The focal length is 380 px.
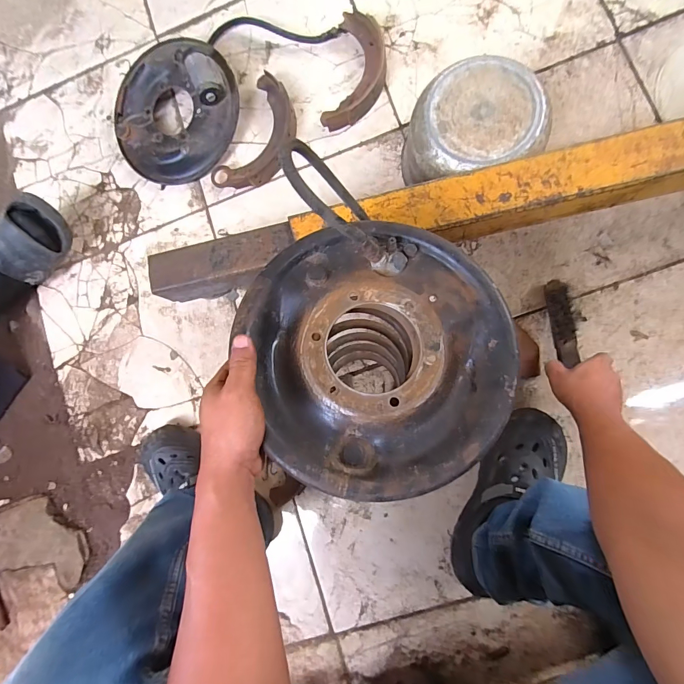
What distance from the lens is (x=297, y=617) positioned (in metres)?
0.64

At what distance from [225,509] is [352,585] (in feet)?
1.48

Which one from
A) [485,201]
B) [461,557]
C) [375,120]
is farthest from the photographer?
[375,120]

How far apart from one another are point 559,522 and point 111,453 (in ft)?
2.50

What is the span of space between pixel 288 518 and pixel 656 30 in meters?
1.04

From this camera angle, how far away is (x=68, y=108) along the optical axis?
0.80 meters

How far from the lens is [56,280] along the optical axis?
0.79 metres

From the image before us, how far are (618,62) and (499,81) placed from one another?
0.907 ft

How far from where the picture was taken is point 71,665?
11.04 inches

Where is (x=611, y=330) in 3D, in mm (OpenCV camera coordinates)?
(441, -19, 611)

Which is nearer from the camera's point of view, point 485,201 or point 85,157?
point 485,201

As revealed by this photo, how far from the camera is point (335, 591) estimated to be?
633 mm

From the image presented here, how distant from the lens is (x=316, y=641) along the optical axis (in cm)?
63.6

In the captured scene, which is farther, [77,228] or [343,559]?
[77,228]

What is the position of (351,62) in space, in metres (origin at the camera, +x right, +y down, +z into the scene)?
(0.018, -0.528, 0.711)

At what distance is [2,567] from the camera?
0.71 metres

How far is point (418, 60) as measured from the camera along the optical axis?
2.269 ft

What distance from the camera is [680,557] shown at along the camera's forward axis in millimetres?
251

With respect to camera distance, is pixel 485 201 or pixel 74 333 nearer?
pixel 485 201

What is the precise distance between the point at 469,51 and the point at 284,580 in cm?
99.3

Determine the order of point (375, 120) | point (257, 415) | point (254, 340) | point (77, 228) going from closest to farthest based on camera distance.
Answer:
point (257, 415) → point (254, 340) → point (375, 120) → point (77, 228)

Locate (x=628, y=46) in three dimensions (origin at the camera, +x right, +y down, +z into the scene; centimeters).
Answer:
(48.7, -50.2, 63.4)

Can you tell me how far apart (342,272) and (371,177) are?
38.0 cm
